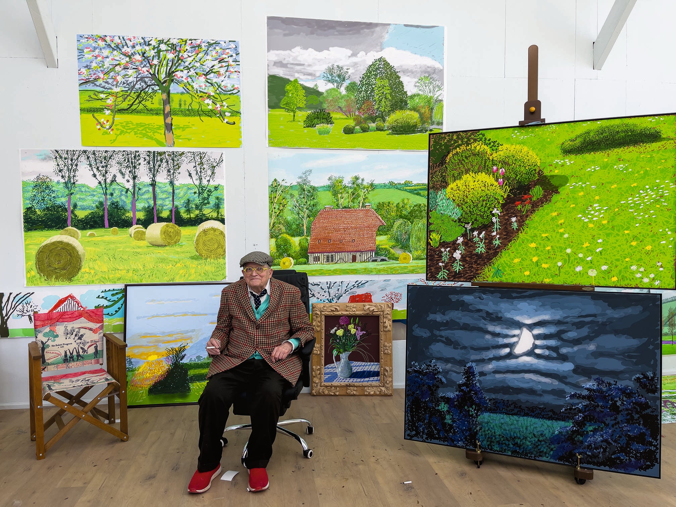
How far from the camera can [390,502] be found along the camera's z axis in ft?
7.43

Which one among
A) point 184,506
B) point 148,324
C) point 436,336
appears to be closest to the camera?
point 184,506

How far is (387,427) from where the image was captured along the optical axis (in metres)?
3.14

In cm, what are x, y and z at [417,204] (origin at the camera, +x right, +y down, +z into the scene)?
(69, -43, 393)

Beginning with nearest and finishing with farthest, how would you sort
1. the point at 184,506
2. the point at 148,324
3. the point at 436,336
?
the point at 184,506
the point at 436,336
the point at 148,324

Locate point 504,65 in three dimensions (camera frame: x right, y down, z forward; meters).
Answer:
(1.44, -1.64, 3.92)

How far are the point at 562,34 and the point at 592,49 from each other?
1.01 ft

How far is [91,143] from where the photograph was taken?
352 centimetres

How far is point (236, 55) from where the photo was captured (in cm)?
364

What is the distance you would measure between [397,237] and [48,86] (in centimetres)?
300

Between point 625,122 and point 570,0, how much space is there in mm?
2286

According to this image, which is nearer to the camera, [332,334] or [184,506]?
[184,506]

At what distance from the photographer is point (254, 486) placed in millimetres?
2352

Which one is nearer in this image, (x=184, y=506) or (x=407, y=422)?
(x=184, y=506)

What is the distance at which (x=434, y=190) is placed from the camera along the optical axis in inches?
106

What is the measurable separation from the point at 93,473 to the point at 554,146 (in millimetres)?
3131

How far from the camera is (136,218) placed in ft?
11.8

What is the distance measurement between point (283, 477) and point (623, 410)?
5.95 feet

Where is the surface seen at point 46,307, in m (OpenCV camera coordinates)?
(-2.29, 0.43, 3.53)

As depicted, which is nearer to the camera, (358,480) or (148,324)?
(358,480)

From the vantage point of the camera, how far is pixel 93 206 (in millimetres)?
3557

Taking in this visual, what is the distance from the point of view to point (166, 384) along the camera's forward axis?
3562 mm

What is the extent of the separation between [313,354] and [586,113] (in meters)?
3.18
